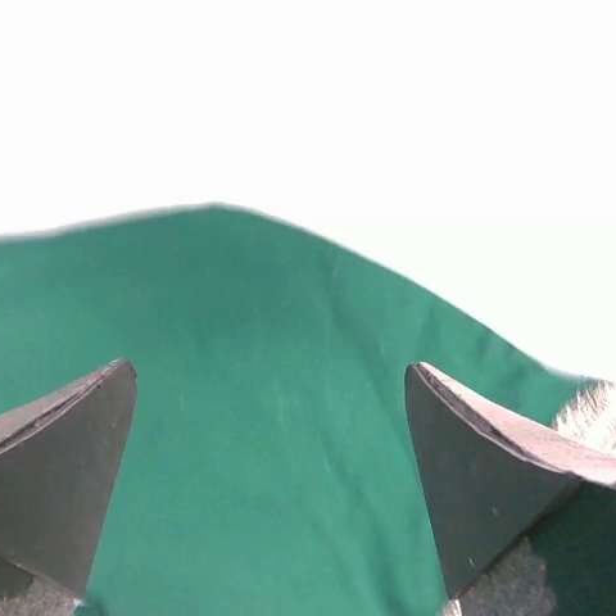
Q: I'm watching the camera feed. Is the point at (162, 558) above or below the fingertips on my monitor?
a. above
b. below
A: b.
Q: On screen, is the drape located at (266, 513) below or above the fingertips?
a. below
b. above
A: a.
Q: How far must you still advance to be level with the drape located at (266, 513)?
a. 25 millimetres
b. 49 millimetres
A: a.
